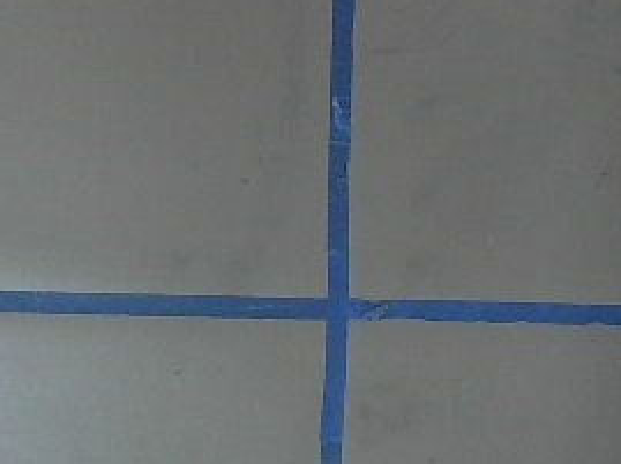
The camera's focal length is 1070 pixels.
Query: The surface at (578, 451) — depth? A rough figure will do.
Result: 50 cm
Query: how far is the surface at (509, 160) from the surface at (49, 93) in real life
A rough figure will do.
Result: 21 cm
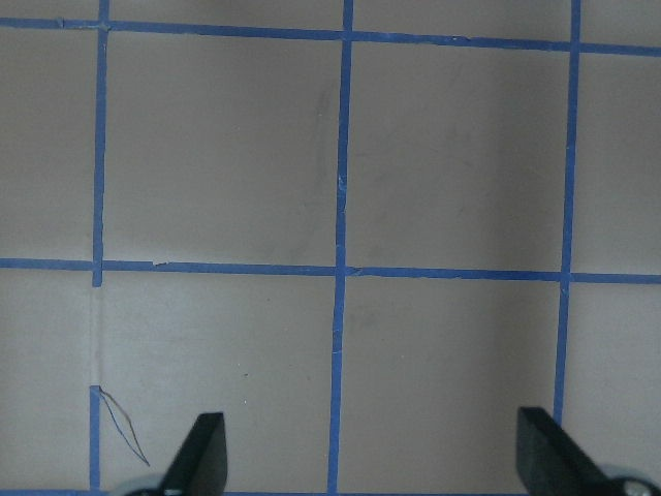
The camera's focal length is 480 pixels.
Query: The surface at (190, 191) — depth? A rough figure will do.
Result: 49 cm
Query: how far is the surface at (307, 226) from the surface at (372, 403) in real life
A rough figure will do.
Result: 20 cm
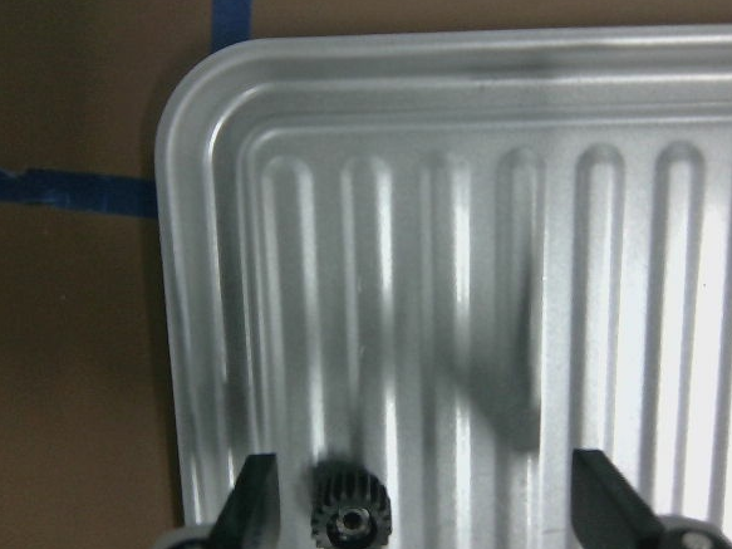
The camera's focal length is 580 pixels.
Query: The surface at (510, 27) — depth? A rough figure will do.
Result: 15 cm
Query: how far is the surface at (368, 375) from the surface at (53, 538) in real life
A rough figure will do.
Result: 11 cm
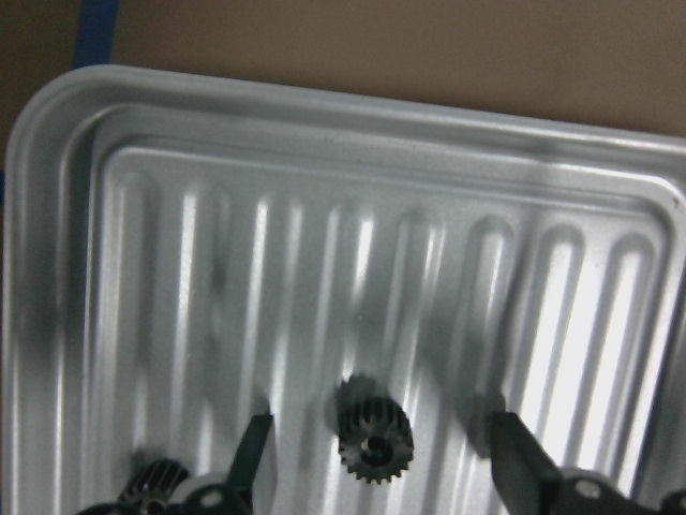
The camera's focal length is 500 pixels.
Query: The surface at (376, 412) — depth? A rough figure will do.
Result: 15 cm
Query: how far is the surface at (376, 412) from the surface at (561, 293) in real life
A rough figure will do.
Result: 6 cm
